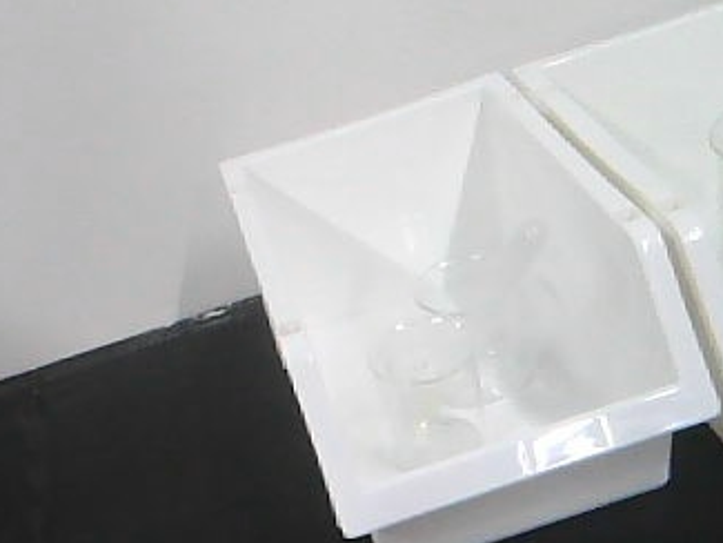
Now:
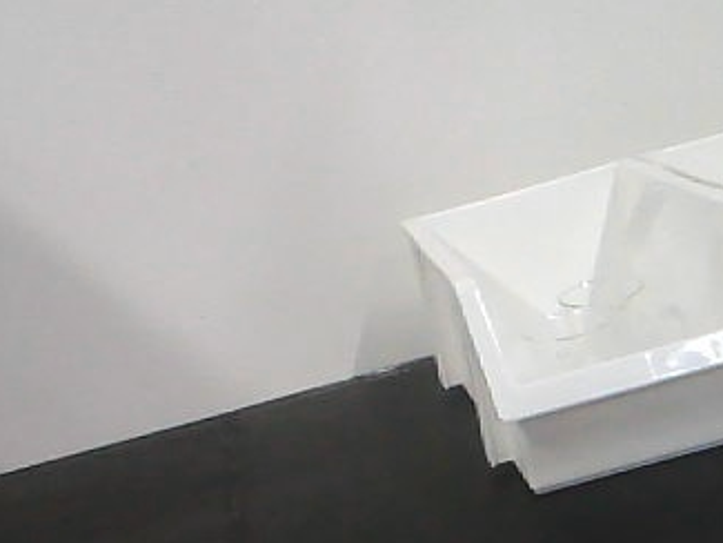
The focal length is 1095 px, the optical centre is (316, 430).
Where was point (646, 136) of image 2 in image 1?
[521, 24]
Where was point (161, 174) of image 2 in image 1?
out of view
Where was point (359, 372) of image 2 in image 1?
[184, 316]
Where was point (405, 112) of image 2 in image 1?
[220, 4]
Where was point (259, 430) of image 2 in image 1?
[67, 413]
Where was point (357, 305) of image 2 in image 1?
[177, 242]
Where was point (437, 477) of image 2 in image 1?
[274, 526]
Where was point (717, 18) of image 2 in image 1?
out of view
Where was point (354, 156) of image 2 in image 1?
[158, 64]
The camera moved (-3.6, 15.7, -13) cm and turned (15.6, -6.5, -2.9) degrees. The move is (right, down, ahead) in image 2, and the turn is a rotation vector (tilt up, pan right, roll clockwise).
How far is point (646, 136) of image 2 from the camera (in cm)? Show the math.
Same point in image 1: (521, 24)
Lens distortion: small
With the camera's turn undone = (521, 24) rotated by (-15.6, 6.5, 2.9) degrees = (650, 346)
Parallax in y = 346 - 136 = 210 px
Pixels from centre = 346 - 430 = -84 px
Depth = (focal length * move down - pixels from centre * move ahead) / parallax = (1095 * 15.7 - (-84) * (-13)) / 210 = (17191.5 - 1092) / 210 = 16099.5 / 210 = 76.7 cm
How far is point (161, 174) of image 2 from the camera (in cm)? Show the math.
Same point in image 1: out of view, so can't triangulate
Depth ~ 75.6 cm
